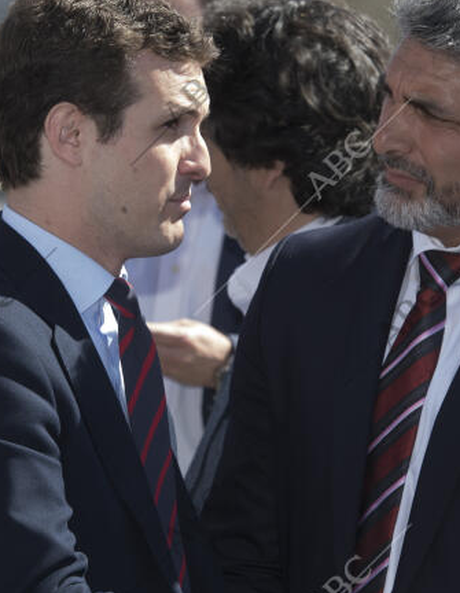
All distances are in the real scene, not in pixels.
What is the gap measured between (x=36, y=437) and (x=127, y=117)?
0.74 meters

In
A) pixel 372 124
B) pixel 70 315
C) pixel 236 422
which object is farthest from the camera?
pixel 372 124

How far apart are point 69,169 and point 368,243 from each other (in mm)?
1027

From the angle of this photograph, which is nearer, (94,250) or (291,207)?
(94,250)

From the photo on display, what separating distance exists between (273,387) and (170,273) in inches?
112

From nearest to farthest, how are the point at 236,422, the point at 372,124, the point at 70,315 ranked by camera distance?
1. the point at 70,315
2. the point at 236,422
3. the point at 372,124

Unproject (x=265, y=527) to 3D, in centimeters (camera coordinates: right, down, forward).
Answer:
(7, 42, 643)

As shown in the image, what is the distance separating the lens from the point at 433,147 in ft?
20.6

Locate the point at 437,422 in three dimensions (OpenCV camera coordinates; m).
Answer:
(0.35, 0.21, 5.90)

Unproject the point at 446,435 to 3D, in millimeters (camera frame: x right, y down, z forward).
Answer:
(362, 233, 5851)

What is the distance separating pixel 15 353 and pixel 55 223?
18.7 inches

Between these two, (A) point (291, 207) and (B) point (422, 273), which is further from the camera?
(A) point (291, 207)

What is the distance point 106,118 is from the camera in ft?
18.6

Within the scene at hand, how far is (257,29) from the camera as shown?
25.6 ft

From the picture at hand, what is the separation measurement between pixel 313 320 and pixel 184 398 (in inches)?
94.3

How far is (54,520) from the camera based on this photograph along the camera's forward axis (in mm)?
5151

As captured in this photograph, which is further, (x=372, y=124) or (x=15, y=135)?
(x=372, y=124)

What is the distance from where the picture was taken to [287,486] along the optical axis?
6.41 meters

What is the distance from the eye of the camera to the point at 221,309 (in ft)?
28.8

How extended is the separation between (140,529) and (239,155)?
2378 mm

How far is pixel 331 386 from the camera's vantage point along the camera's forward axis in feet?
20.5

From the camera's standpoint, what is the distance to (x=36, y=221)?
5688 mm

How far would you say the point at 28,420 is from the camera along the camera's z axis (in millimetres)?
5177
